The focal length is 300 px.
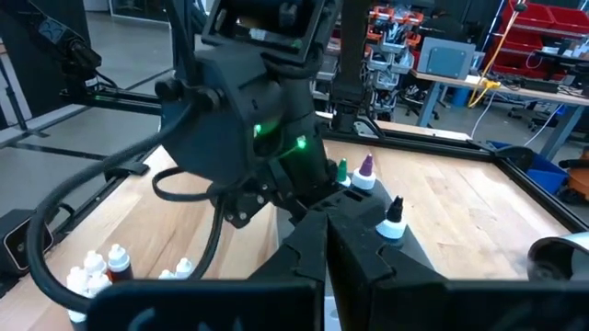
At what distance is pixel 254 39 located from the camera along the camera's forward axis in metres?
0.197

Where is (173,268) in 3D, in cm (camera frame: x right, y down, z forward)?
(-13.4, 11.1, 32.3)

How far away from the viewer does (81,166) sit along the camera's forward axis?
73.17 inches

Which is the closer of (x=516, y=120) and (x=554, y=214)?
(x=554, y=214)

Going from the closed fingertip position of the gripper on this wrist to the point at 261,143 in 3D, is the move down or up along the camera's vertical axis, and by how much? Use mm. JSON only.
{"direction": "up", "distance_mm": 33}

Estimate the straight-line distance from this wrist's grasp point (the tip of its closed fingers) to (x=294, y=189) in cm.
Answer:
14.3

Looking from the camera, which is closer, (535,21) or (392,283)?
(392,283)

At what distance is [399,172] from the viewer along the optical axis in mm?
592

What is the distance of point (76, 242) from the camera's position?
1.097 feet

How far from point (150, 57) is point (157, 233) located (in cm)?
397.0

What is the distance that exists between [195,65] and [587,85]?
3.665 meters

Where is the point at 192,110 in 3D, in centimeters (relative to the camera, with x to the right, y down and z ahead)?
(-5.8, -3.1, 16.6)

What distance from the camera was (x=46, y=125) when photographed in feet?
7.345

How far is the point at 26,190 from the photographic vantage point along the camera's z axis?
159.5 centimetres

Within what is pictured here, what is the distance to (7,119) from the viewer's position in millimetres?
2048

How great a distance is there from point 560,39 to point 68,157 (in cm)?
555.9

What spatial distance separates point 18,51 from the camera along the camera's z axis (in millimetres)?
2025

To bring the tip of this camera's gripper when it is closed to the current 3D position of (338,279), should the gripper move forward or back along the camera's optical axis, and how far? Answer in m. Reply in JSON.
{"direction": "back", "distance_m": 0.024}

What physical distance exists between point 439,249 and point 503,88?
2.196m

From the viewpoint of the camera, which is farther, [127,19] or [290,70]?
[127,19]

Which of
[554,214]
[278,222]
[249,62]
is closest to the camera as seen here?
[249,62]

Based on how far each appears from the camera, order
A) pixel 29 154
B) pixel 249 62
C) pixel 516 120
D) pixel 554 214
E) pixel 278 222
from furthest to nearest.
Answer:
1. pixel 516 120
2. pixel 29 154
3. pixel 554 214
4. pixel 278 222
5. pixel 249 62

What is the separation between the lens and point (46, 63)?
225.5 centimetres

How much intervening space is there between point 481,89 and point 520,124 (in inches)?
85.14

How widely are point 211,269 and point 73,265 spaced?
0.465 feet

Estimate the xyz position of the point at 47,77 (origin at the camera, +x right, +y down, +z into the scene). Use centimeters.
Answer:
(-193.8, -69.4, 229.1)

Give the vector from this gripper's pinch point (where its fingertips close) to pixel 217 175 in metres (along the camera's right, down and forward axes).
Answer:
(-0.058, -0.013, 0.072)
